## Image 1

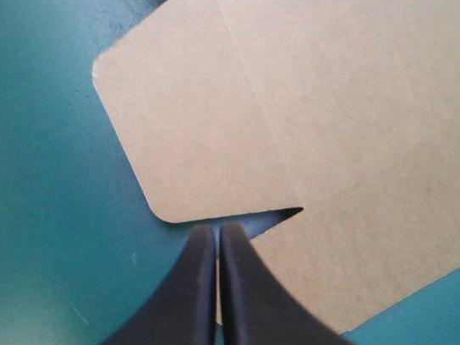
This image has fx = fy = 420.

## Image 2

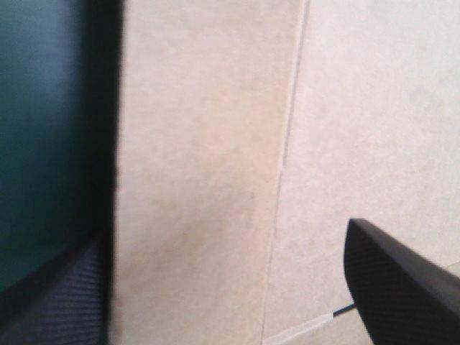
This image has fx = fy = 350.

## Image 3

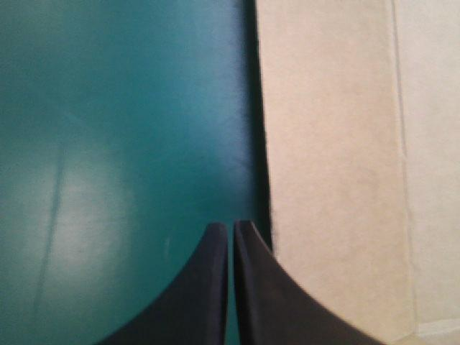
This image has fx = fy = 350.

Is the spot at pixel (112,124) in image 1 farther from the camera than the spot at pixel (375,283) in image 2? Yes.
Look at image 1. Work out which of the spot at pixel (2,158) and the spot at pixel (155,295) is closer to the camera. The spot at pixel (155,295).
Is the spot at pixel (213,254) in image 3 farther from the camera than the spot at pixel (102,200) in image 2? No.
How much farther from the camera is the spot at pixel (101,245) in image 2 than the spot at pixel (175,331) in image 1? 3.6 cm.
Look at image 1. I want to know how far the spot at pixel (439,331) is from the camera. 33.9 cm.
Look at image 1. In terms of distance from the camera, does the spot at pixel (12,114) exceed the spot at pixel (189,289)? Yes.
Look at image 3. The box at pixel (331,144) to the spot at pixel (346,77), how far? 4.3 cm.
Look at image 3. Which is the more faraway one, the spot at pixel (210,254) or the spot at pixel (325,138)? The spot at pixel (325,138).
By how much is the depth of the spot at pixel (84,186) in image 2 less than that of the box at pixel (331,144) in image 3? 9.3 cm.
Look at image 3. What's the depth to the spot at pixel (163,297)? 7.5 cm.
